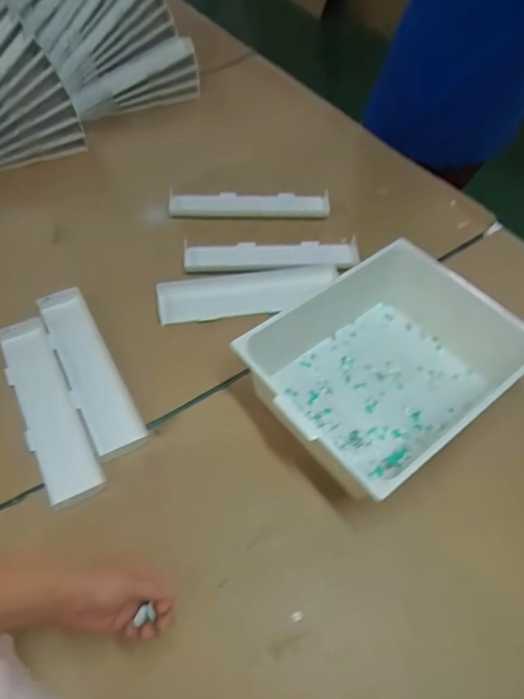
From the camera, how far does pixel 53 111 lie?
3.419 ft

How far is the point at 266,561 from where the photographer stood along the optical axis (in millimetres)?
561

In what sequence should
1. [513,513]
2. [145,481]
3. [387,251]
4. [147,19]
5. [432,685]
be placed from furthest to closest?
[147,19]
[387,251]
[145,481]
[513,513]
[432,685]

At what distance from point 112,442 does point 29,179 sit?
2.304 feet

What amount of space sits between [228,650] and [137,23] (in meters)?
1.356

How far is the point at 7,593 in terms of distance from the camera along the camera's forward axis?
14.89 inches

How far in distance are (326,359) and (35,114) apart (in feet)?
2.876

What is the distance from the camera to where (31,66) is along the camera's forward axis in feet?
3.327

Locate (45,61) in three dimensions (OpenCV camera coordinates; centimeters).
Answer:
(-45.7, -59.8, 100.2)

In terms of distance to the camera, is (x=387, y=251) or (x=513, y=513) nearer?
(x=513, y=513)

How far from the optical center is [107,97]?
1.204 metres

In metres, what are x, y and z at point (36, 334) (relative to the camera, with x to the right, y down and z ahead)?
(-0.379, -0.022, 0.753)

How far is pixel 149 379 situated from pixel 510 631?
653mm

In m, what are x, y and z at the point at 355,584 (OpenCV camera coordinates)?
(0.117, 0.295, 0.539)

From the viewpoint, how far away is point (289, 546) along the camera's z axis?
1.879 ft

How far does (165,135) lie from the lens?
43.74 inches

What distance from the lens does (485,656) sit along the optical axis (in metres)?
0.470

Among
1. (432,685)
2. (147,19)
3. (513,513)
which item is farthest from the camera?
(147,19)

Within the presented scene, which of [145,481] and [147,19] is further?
[147,19]

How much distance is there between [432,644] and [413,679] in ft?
0.139

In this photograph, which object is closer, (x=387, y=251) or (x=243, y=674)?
(x=243, y=674)

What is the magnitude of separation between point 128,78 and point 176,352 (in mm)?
752

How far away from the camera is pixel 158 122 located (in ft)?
3.827
